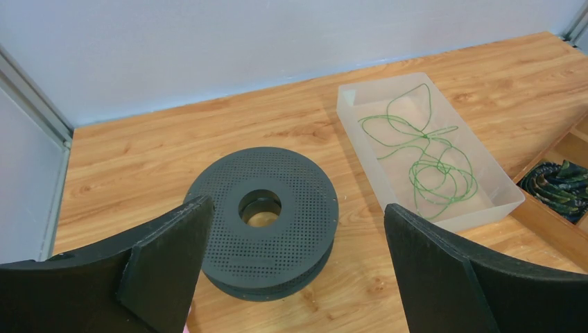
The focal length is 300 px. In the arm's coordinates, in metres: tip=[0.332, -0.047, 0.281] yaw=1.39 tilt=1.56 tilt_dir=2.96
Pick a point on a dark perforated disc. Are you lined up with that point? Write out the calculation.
Dark perforated disc: at (264, 260)
Spot straight below the gripper: (307, 326)
Error right in the image ≈ -0.047 m
Error up in the image ≈ 0.053 m
Image right, in the arm's axes = (cos(yaw), sin(yaw)) = (cos(1.39), sin(1.39)) = (0.180, 0.984)
Image up, in the arm's axes = (-sin(yaw), cos(yaw)) = (-0.984, 0.180)
Move = error right * image right + error up * image up = -0.047 * (0.180, 0.984) + 0.053 * (-0.984, 0.180) = (-0.061, -0.037) m
Goal = tip + move = (0.332, -0.047) + (-0.061, -0.037) = (0.271, -0.084) m
Distance to move = sqrt((-0.061)^2 + (-0.037)^2) = 0.071 m
Lined up (within 0.02 m)? 0.071 >= 0.02, so no
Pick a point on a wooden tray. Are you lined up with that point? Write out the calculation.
Wooden tray: at (564, 235)
Spot straight below the gripper: (307, 326)
Error right in the image ≈ 0.341 m
Error up in the image ≈ 0.107 m
Image right, in the arm's axes = (cos(yaw), sin(yaw)) = (cos(1.39), sin(1.39)) = (0.180, 0.984)
Image up, in the arm's axes = (-sin(yaw), cos(yaw)) = (-0.984, 0.180)
Move = error right * image right + error up * image up = 0.341 * (0.180, 0.984) + 0.107 * (-0.984, 0.180) = (-0.044, 0.355) m
Goal = tip + move = (0.332, -0.047) + (-0.044, 0.355) = (0.288, 0.308) m
Distance to move = sqrt((-0.044)^2 + 0.355^2) = 0.358 m
Lined up (within 0.02 m)? 0.358 >= 0.02, so no
